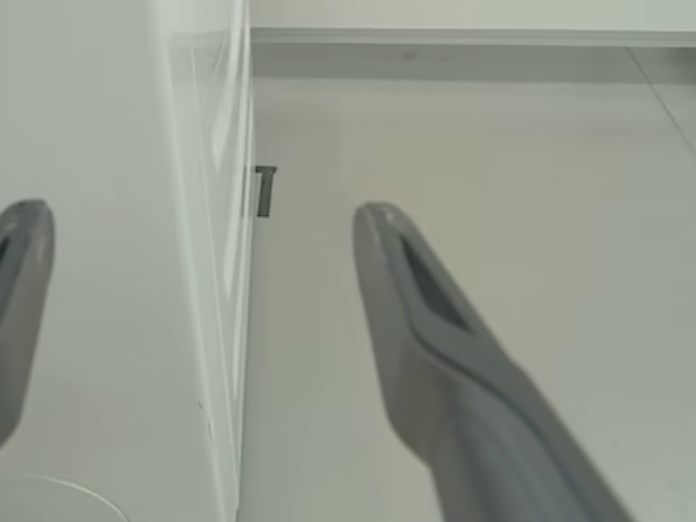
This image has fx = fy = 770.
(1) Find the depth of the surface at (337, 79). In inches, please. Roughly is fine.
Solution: about 35 in
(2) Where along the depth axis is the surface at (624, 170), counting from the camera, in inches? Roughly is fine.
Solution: about 32 in
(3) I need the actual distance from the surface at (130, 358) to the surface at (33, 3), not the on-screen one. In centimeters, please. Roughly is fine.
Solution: about 16 cm
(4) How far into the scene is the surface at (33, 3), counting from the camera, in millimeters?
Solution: about 201 mm
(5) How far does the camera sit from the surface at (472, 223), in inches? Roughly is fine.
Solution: about 29 in
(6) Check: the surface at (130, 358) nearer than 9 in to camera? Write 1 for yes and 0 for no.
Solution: 0
